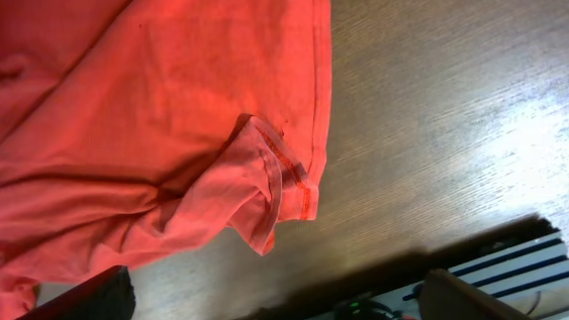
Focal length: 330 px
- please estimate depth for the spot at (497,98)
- 28.5 cm
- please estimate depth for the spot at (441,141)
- 30.2 cm
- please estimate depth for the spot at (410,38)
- 27.6 cm
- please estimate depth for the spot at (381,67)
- 28.6 cm
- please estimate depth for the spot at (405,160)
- 31.1 cm
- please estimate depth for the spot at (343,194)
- 32.9 cm
